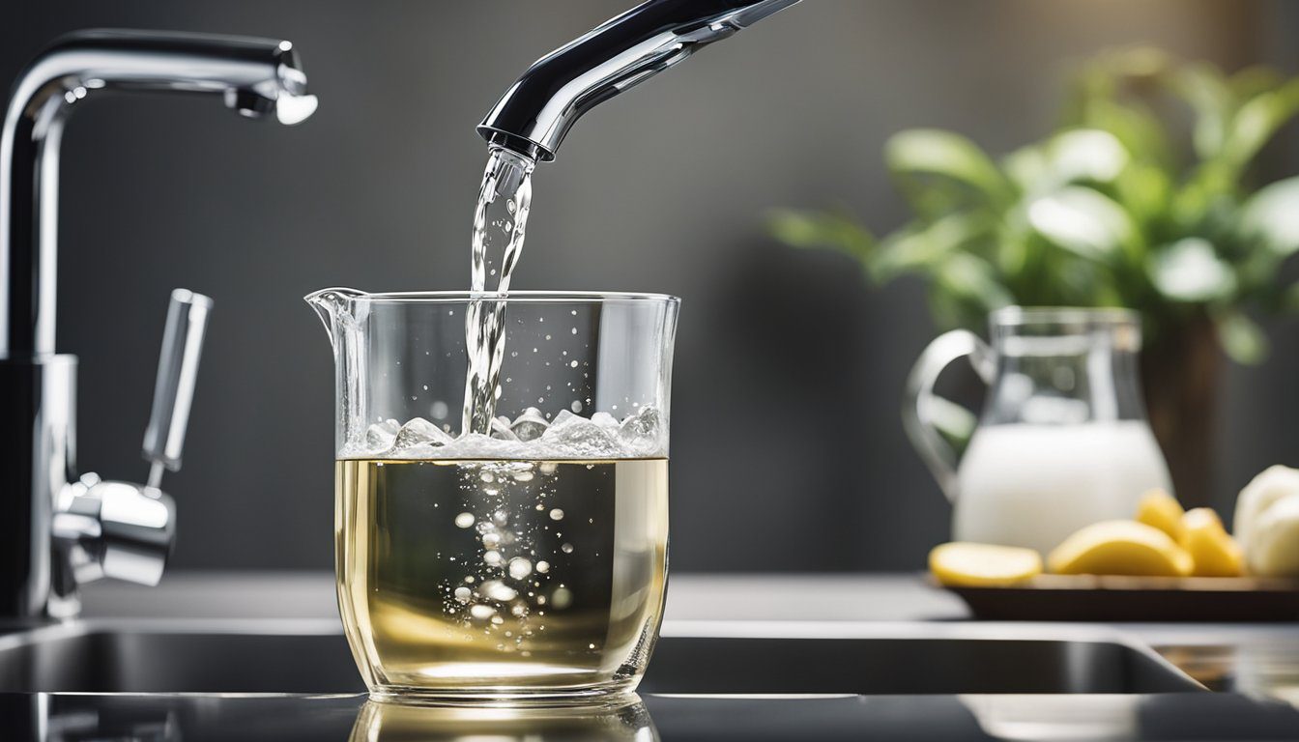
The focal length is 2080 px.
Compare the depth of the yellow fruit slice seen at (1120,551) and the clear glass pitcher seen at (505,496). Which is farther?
yellow fruit slice
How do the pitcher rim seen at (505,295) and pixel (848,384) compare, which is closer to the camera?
pitcher rim seen at (505,295)
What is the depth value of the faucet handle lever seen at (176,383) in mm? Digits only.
1001
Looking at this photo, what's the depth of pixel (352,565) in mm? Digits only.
741
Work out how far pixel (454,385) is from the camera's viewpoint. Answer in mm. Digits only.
747
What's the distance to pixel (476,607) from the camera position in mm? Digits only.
721
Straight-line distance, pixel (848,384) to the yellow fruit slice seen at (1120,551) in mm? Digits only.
526
